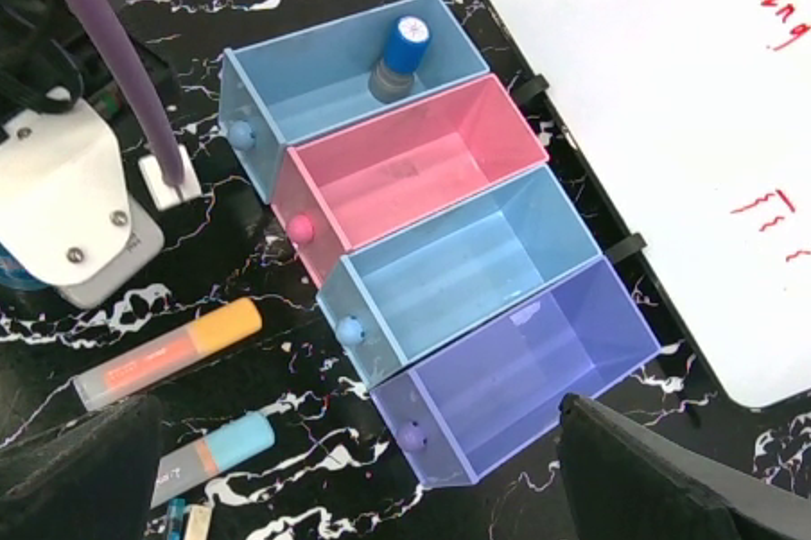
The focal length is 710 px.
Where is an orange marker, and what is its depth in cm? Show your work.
Pixel: (234, 322)
Endpoints: (80, 395), (257, 312)
Apparent size = √((257 - 80)² + (395 - 312)²) = 195 px
Physical size ≈ 11.6 cm
Depth = focal length · physical size / apparent size = 710 · 11.6 / 195 = 42.2 cm
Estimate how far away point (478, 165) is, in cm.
54.4
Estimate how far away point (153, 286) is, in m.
0.45
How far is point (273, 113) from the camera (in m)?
0.51
